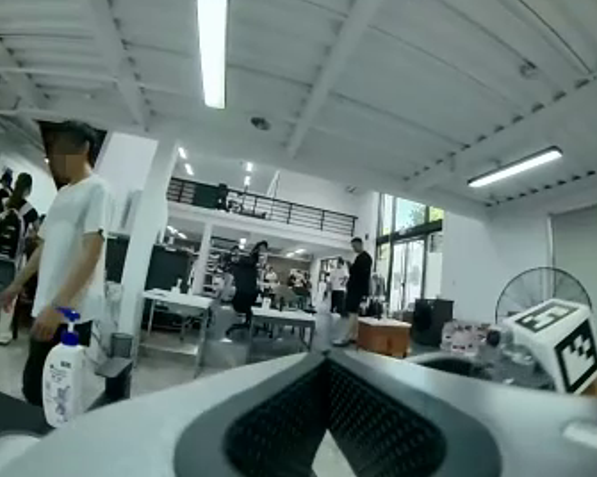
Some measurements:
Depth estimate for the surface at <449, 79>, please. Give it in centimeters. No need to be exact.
approximately 180 cm
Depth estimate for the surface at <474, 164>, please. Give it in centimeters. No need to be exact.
approximately 295 cm
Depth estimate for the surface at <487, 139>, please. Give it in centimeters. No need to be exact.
approximately 242 cm
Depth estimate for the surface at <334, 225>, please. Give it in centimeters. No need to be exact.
approximately 463 cm
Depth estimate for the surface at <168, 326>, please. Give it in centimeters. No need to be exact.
approximately 293 cm
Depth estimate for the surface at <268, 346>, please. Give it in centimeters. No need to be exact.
approximately 325 cm
